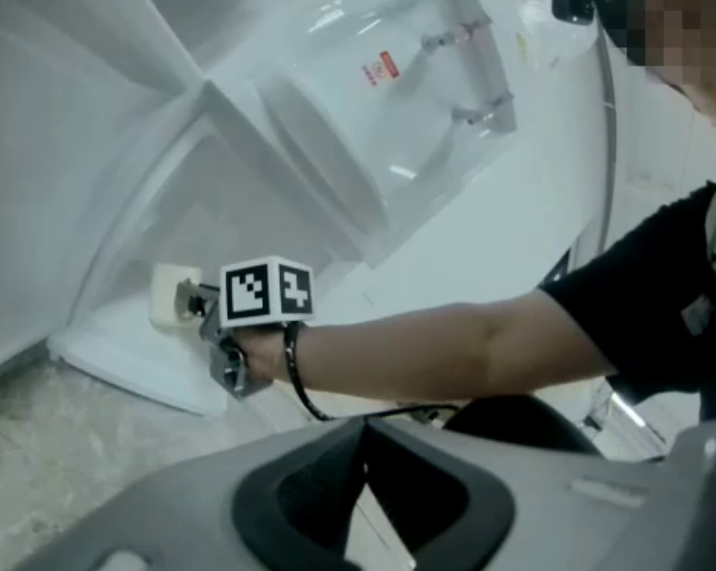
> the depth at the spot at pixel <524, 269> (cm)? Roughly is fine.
139 centimeters
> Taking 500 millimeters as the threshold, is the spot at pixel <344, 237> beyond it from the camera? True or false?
false
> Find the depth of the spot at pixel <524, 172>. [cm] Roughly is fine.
97 centimeters
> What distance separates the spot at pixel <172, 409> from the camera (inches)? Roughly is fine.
11 inches
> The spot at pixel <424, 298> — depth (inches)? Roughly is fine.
42 inches
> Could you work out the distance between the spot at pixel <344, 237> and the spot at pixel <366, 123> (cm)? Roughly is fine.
14 centimeters
